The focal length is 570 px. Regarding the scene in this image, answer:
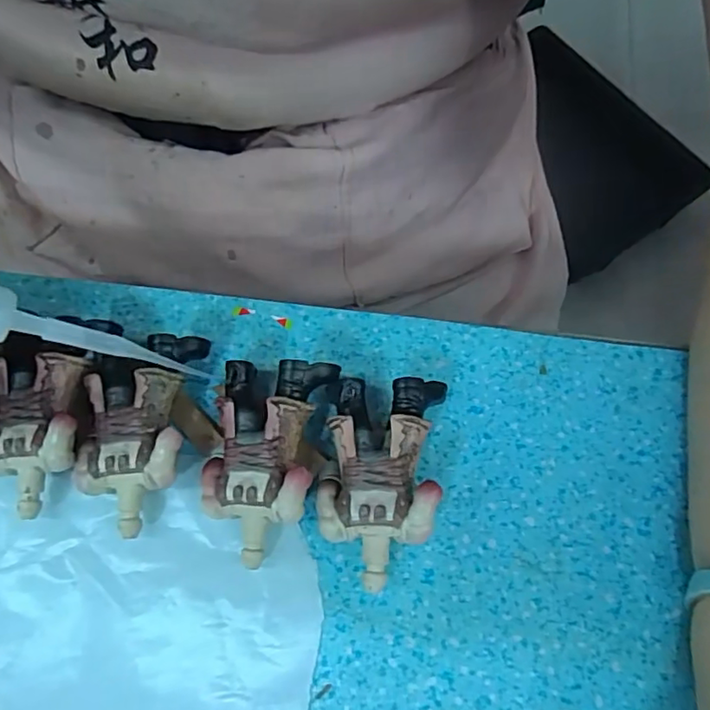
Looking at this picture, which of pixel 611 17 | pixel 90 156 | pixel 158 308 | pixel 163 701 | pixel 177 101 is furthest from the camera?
pixel 611 17

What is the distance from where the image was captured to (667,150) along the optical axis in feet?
3.055

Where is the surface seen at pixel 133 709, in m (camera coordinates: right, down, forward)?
(-0.062, 0.099, 0.159)

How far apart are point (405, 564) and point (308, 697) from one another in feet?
0.147

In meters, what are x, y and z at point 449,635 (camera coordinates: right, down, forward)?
(0.027, 0.080, 0.162)

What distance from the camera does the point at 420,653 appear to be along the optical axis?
16.2cm

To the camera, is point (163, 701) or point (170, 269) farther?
point (170, 269)

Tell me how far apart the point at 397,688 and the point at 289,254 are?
0.226m

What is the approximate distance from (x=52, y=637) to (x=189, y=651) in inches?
1.64

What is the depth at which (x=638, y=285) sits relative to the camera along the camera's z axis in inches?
41.36

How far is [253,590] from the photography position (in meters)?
0.168

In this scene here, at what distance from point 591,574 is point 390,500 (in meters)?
0.066

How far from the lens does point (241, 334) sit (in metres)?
0.202

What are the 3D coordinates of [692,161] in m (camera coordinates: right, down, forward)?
(0.549, -0.315, 0.928)

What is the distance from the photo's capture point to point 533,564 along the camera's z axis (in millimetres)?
170

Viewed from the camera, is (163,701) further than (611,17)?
No

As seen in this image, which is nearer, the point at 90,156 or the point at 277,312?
the point at 277,312

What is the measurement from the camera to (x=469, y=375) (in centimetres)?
19.3

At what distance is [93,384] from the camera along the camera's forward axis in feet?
0.569

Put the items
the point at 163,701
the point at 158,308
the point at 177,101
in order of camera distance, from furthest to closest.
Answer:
the point at 177,101, the point at 158,308, the point at 163,701

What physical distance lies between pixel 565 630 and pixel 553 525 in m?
0.029

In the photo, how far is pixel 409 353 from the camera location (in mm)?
196

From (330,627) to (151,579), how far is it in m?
0.055
